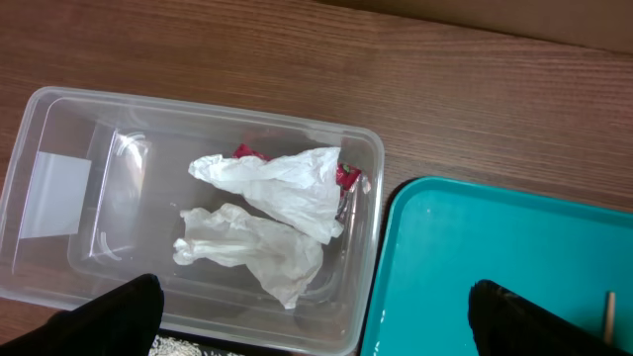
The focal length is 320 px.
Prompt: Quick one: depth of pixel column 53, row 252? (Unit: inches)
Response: ~12.9 in

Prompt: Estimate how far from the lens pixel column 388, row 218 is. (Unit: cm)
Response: ~35.2 cm

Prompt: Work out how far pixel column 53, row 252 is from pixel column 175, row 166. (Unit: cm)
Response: ~14.7 cm

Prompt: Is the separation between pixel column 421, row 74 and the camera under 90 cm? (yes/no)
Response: yes

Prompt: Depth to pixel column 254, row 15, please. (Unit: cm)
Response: ~38.9 cm

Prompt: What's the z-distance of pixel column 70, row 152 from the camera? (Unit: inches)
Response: ~13.0 in

